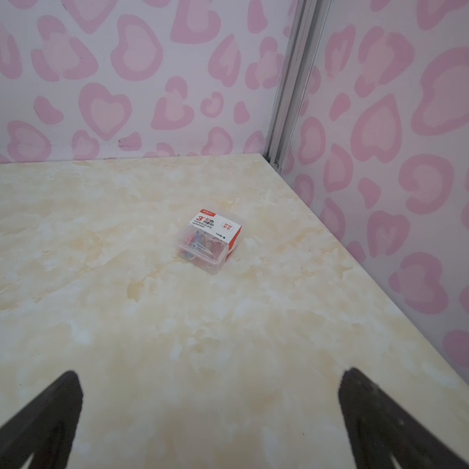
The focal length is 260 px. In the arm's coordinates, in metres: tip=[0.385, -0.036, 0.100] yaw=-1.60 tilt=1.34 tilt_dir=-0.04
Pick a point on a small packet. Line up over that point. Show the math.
Small packet: at (207, 240)
Where the gripper would land: (194, 459)
Gap right in the image ≈ 0.006 m
Gap up in the image ≈ 0.159 m
Image right, in the arm's axes = (cos(yaw), sin(yaw)) = (cos(-1.60), sin(-1.60)) = (-0.029, -1.000)
Image up, in the arm's axes = (-sin(yaw), cos(yaw)) = (1.000, -0.029)
Move = gap right × image right + gap up × image up = 0.006 × (-0.029, -1.000) + 0.159 × (1.000, -0.029) = (0.159, -0.011) m
New position = tip + move = (0.385, -0.036) + (0.159, -0.011) = (0.544, -0.047) m
Length of the move = √(0.159² + (-0.011)²) = 0.159 m
Lined up before the move (within 0.02 m)? 0.159 ≥ 0.02, so no
